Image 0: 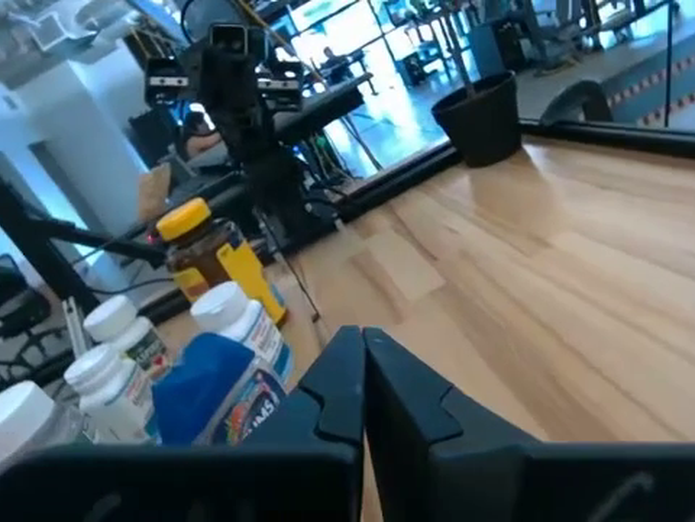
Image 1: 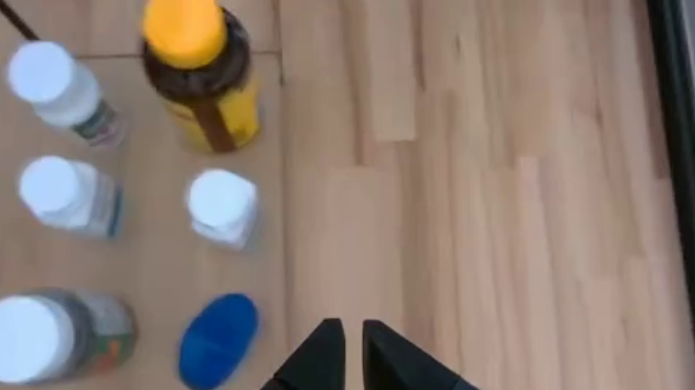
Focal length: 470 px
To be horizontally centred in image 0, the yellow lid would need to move right.
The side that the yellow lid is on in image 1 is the left.
